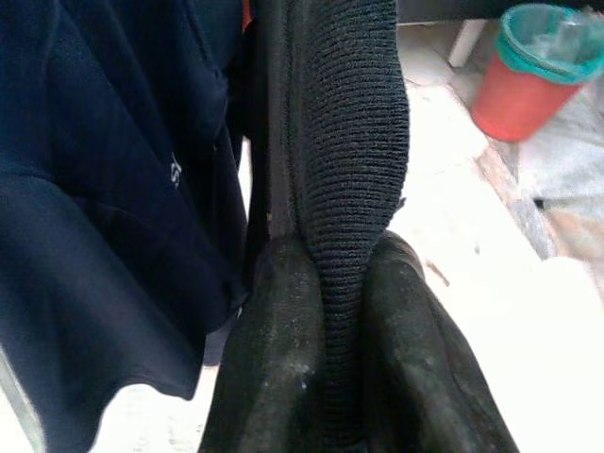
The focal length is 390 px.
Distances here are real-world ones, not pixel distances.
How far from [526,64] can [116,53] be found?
0.943m

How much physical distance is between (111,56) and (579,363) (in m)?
0.938

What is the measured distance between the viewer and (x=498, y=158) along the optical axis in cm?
101.5

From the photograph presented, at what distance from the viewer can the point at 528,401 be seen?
717 millimetres

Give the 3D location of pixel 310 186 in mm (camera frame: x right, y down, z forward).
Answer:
(1, -8, 77)

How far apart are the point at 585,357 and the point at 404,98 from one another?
3.053 feet

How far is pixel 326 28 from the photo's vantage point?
77 mm

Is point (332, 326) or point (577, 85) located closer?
point (332, 326)

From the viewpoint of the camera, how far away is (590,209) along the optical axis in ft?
3.115

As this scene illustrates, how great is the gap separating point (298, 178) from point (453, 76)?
127.1 cm

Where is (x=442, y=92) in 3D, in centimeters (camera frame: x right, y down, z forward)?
(41.2, -40.4, 113.6)

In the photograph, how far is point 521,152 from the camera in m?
1.034

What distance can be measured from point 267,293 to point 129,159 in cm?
13.9

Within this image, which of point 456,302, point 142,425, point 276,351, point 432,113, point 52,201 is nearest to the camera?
point 276,351

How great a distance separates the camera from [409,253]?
0.237 feet

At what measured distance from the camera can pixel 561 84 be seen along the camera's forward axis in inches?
33.03

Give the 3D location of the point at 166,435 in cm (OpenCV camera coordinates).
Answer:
(-23.2, 35.2, 64.3)

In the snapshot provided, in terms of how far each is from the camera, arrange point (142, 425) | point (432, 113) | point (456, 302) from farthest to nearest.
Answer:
point (432, 113), point (456, 302), point (142, 425)

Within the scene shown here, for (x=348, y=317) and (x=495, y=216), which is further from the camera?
(x=495, y=216)

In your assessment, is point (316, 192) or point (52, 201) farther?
point (52, 201)

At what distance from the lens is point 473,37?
1.103m

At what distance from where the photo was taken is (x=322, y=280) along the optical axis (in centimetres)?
7.2
